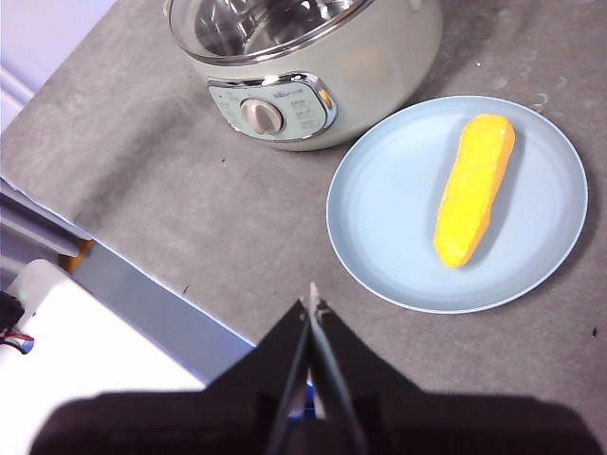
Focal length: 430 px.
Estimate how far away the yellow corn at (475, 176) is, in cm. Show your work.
Actual span ≈ 13.0 cm
Edges: (447, 266), (495, 115)
Span in the image = √((495 - 447)² + (266 - 115)²) = 158 px
Depth = focal length · actual span / span in the image = 430 · 13.0 / 158 = 35.4 cm
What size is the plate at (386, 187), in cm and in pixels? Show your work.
Actual span ≈ 19.7 cm
Edges: (326, 204), (586, 204)
Span in the image = 586 - 326 = 260 px
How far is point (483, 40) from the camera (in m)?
0.44
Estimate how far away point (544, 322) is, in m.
0.30
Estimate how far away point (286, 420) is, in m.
0.08
